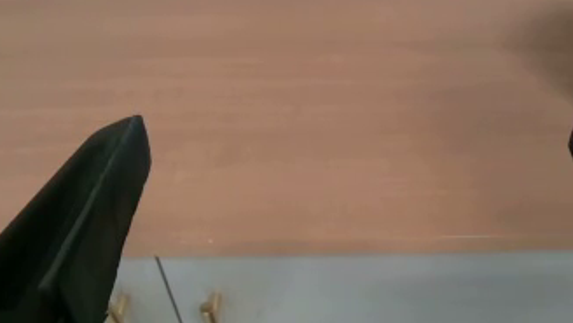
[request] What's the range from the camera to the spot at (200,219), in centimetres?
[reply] Roughly 42.5 cm.
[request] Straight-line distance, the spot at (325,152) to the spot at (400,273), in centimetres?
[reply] About 11.6 cm.
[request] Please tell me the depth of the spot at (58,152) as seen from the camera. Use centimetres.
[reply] About 49.3 cm from the camera.
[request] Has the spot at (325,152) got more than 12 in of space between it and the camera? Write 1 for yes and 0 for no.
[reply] 1
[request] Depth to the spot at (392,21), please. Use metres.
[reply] Somewhere near 0.621 m.
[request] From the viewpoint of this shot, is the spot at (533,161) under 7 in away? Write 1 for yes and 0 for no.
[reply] 0
